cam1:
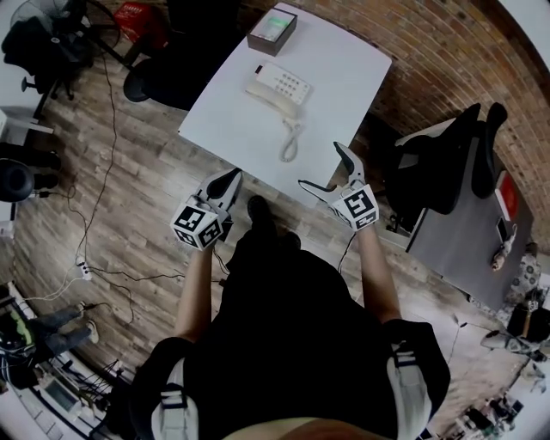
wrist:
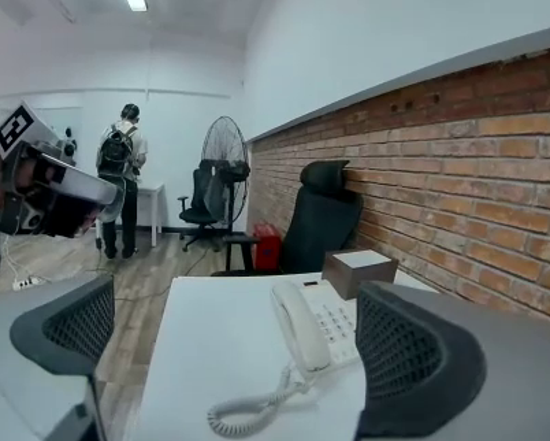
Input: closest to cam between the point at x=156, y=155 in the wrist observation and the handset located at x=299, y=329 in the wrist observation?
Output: The handset located at x=299, y=329 in the wrist observation
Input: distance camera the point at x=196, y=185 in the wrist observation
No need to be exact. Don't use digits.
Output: Two hundred seventy-three centimetres
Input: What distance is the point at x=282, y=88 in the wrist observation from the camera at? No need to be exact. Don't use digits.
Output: One hundred forty-six centimetres
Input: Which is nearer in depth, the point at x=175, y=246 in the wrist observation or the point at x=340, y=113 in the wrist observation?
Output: The point at x=340, y=113 in the wrist observation
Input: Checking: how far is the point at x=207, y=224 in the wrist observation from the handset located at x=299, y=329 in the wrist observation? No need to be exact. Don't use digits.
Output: Two hundred twenty-three centimetres
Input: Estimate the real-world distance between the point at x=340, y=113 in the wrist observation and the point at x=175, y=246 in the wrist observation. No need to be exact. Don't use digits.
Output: Two hundred forty centimetres
